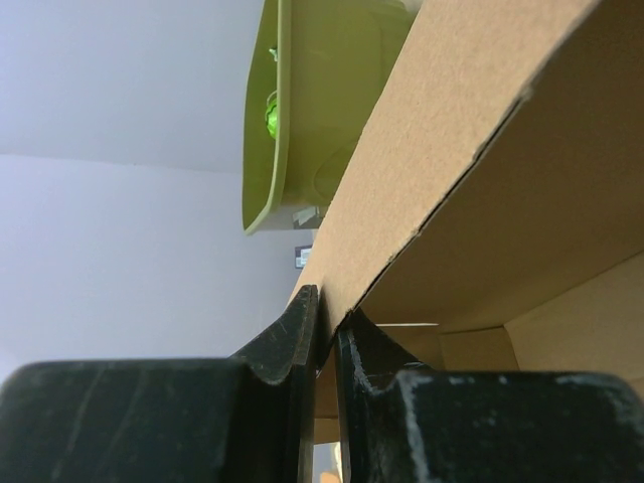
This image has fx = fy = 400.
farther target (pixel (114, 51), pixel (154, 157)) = pixel (154, 157)
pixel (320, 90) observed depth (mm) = 375
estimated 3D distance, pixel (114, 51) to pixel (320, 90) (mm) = 415
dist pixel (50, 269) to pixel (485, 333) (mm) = 787
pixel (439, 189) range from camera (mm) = 82
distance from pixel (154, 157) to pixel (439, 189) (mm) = 878
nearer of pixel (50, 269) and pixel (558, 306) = pixel (558, 306)
